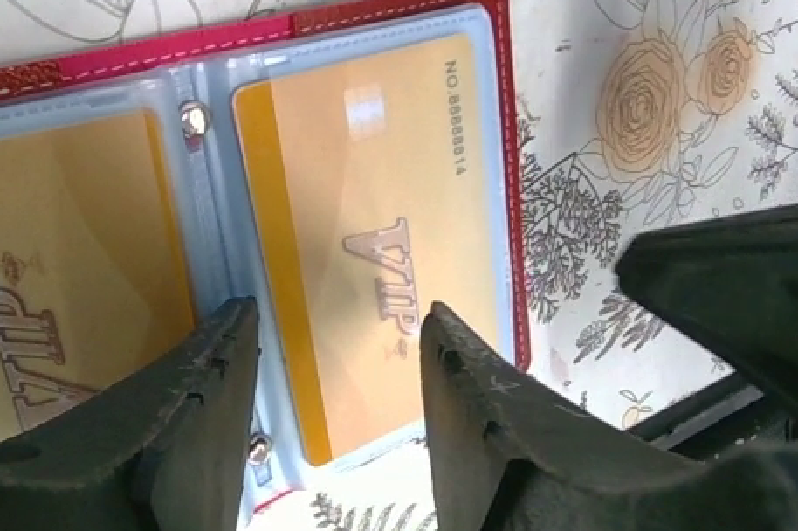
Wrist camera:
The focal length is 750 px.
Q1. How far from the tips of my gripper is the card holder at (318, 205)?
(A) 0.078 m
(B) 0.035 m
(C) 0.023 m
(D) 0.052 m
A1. C

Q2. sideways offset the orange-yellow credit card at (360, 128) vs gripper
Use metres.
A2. 0.005 m to the right

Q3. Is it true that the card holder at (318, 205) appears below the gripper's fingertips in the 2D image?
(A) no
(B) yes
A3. A

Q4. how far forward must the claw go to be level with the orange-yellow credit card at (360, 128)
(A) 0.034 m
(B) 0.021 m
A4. A

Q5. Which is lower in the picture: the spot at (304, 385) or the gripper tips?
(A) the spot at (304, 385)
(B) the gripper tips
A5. A

